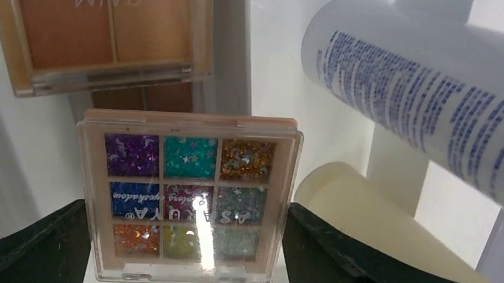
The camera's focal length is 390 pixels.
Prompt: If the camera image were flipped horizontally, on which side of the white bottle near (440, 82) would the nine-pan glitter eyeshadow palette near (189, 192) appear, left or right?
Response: Right

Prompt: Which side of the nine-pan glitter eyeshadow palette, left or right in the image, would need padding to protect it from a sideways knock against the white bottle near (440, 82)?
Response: Right

